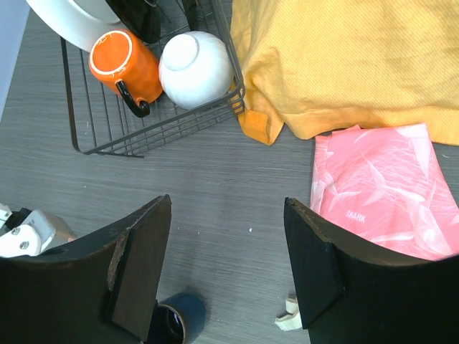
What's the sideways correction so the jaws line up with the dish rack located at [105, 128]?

228 mm left

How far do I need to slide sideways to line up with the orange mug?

146 mm left

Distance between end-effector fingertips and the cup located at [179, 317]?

~244 mm

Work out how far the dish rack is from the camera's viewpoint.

~513 mm

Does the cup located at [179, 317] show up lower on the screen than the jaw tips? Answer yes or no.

yes

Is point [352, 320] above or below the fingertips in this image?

below

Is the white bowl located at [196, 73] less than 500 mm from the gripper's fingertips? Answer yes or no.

yes

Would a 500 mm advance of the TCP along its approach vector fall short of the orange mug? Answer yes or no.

no

